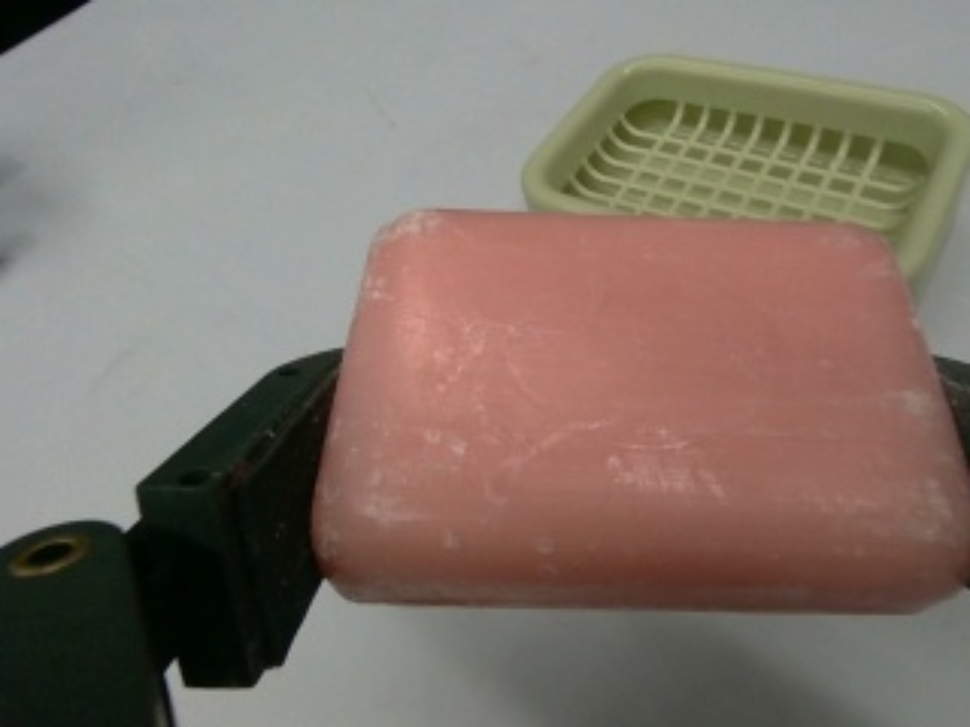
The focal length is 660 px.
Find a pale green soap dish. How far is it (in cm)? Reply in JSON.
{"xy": [695, 137], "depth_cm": 23.5}
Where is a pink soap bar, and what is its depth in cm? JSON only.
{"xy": [647, 431], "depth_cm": 7.1}
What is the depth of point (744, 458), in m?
0.070
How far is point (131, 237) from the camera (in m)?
0.286
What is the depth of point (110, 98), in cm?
36.8
